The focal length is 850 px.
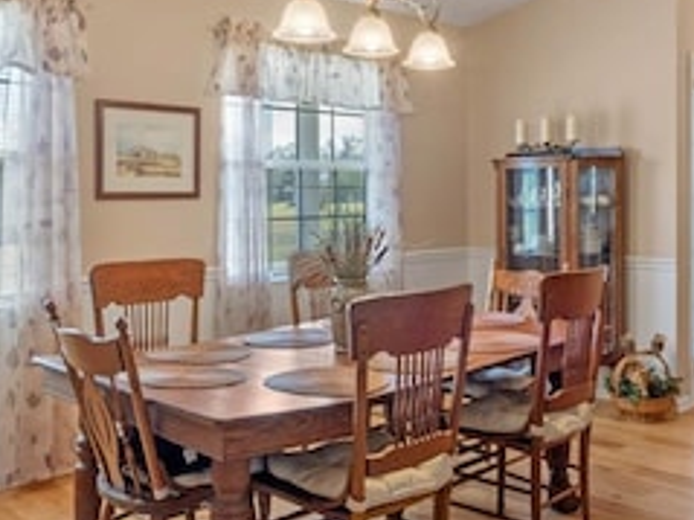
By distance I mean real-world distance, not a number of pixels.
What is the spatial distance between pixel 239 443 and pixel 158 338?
1.43 meters

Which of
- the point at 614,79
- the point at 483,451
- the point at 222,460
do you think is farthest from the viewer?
the point at 614,79

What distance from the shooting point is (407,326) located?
2.33 m

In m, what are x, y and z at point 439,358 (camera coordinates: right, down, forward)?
(0.28, 0.29, 2.56)

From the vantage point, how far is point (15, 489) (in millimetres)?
3835

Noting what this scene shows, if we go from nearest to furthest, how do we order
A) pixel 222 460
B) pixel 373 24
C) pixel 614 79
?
pixel 222 460
pixel 373 24
pixel 614 79

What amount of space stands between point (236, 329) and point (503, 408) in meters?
1.86

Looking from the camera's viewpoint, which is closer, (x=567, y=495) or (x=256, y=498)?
(x=256, y=498)

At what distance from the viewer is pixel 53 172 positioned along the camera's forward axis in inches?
149

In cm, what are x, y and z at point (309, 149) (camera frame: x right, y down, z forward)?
(-22, -68, 510)

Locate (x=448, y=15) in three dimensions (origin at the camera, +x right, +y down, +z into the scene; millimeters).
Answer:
(689, -1655, 5592)

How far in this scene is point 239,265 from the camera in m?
4.57

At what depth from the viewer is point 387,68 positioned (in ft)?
17.3

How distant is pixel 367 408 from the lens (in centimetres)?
234

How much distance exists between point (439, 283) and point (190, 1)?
8.54 feet

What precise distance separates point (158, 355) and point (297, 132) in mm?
2382

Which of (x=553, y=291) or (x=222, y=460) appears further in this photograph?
(x=553, y=291)

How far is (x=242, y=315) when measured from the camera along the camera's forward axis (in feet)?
15.1

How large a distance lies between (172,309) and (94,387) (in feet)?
6.29

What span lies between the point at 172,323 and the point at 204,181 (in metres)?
0.76

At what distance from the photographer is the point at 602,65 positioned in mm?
5185

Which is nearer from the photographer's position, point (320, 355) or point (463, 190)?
point (320, 355)

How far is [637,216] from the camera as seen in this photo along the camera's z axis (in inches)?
201
